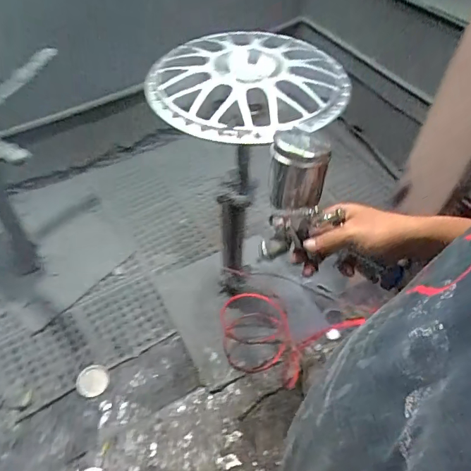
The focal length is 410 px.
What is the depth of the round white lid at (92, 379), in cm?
140.6
